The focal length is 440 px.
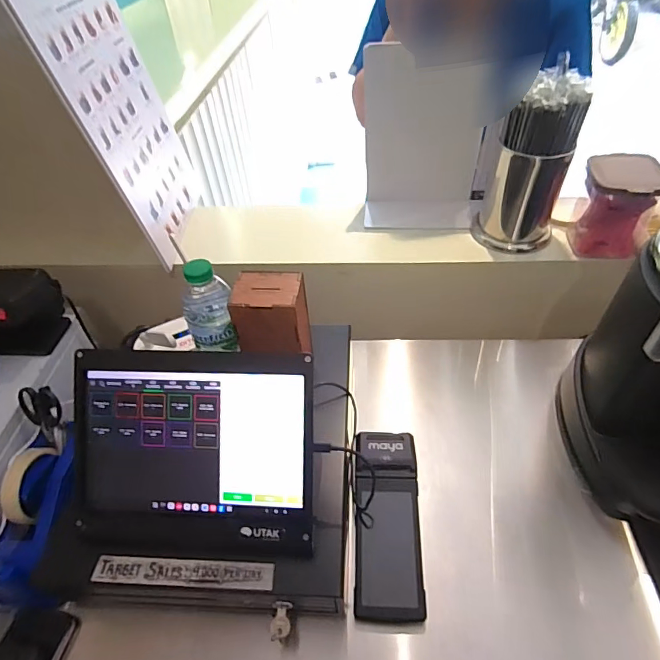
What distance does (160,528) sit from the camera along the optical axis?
47.2 cm

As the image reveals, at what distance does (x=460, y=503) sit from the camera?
1302 mm

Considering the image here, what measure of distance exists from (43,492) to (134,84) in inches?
27.19

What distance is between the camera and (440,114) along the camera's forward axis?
0.896 m

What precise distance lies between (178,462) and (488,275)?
615 mm

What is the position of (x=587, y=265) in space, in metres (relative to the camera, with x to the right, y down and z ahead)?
(0.453, -0.113, 0.777)

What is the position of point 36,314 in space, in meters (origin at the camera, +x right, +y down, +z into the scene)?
(-0.413, -0.021, 0.622)

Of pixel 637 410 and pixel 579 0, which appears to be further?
pixel 579 0

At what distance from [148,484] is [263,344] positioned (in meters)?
0.194

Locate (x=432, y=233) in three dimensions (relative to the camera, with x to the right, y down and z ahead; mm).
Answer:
(198, -186, 851)

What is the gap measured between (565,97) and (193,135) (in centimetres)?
85.5

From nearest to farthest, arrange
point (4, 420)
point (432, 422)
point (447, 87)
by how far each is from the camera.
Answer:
point (4, 420) → point (447, 87) → point (432, 422)

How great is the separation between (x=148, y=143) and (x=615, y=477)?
0.917 metres

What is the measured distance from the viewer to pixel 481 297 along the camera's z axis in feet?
2.754

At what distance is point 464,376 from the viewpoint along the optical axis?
1096mm

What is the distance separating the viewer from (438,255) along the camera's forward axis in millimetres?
822

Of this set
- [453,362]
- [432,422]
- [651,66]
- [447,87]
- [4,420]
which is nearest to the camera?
[4,420]

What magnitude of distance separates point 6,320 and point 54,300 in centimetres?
7.8

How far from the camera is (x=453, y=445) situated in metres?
1.351

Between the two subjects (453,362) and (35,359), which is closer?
(35,359)

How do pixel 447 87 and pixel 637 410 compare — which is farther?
pixel 447 87

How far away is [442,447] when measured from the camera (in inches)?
54.58

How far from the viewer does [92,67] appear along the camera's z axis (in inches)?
26.86
